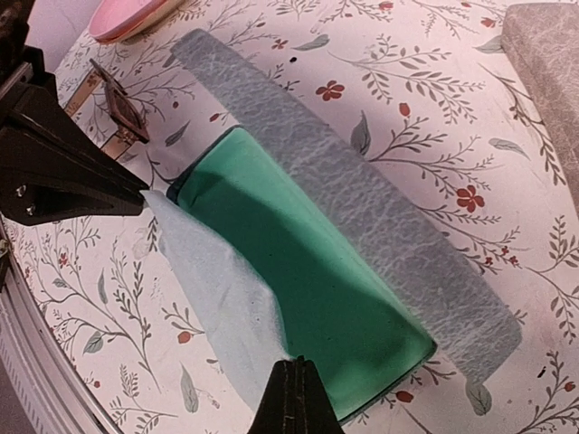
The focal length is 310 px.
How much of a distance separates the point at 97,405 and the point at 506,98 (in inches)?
13.81

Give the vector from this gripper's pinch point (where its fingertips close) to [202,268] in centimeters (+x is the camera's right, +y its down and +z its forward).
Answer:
(-3.9, -3.0, 3.2)

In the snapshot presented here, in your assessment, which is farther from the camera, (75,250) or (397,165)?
(75,250)

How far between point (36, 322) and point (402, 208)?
1.141 ft

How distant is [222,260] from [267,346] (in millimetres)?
39

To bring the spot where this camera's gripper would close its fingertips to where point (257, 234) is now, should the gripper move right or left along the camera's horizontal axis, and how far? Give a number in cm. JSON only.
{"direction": "left", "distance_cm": 2.0}

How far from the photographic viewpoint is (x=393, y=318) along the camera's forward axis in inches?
5.09

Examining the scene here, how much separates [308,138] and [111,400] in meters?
0.23

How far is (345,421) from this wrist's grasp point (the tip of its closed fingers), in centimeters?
4.5

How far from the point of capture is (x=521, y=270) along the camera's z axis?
0.12m

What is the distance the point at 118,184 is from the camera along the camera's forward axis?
12.9 cm

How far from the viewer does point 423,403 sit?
0.12m

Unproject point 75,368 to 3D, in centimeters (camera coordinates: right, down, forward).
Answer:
(-18.0, 12.8, 19.3)

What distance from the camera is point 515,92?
0.453 ft

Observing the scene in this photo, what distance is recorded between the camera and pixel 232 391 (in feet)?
0.48

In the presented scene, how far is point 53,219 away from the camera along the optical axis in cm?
13.2

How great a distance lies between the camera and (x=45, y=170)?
0.10 metres

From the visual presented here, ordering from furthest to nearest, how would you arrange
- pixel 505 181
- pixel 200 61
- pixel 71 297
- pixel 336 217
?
pixel 71 297 → pixel 505 181 → pixel 200 61 → pixel 336 217

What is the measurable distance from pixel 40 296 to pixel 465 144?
0.38 m

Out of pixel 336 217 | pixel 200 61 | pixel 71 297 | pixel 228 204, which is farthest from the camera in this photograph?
pixel 71 297

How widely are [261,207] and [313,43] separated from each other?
12.6 cm

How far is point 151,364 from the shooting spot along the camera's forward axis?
168mm

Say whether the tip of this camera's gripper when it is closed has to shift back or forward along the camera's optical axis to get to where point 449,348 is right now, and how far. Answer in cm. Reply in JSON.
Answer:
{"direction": "back", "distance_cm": 4.0}

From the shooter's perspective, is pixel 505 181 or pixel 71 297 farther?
pixel 71 297

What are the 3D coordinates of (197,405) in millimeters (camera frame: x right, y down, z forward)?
(-54, 111, 151)

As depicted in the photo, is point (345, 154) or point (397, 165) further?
point (397, 165)

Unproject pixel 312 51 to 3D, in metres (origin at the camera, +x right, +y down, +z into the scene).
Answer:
(0.015, -0.115, 0.196)
